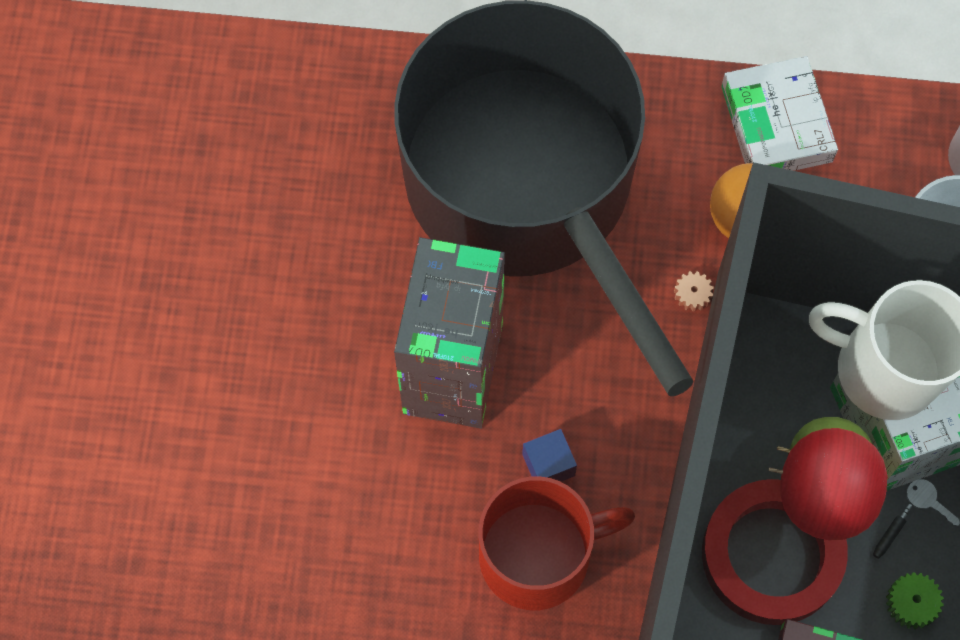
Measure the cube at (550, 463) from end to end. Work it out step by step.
Actual size ≈ 3.6 cm
Opposite edges: (540, 437), (557, 480)
Apparent size = √((557 − 540)² + (480 − 437)²) = 46 px
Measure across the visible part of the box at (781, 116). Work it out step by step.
Actual size ≈ 7.8 cm
Opposite edges: (735, 131), (822, 104)
Apparent size = √((822 − 735)² + (131 − 104)²) = 91 px
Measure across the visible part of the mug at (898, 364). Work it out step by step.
Actual size ≈ 9.5 cm
Opposite edges: (881, 297), (911, 415)
Apparent size = √((911 − 881)² + (415 − 297)²) = 122 px
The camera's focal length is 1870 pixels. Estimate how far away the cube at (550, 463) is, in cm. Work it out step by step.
Depth = focal length × actual size ÷ apparent size = 1870 × 3.6 ÷ 46 = 146.3 cm
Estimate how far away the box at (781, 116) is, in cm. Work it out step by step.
Depth = focal length × actual size ÷ apparent size = 1870 × 7.8 ÷ 91 = 160.3 cm
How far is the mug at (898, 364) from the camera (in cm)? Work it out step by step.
Depth = focal length × actual size ÷ apparent size = 1870 × 9.5 ÷ 122 = 145.6 cm
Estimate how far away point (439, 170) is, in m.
1.594
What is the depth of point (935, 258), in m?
1.404
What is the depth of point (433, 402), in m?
1.477
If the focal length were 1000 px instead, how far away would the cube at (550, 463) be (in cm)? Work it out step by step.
Depth = focal length × actual size ÷ apparent size = 1000 × 3.6 ÷ 46 = 78.3 cm
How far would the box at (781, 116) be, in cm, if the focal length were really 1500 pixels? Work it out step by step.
Depth = focal length × actual size ÷ apparent size = 1500 × 7.8 ÷ 91 = 128.6 cm
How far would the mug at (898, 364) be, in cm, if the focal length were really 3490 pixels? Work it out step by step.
Depth = focal length × actual size ÷ apparent size = 3490 × 9.5 ÷ 122 = 271.8 cm
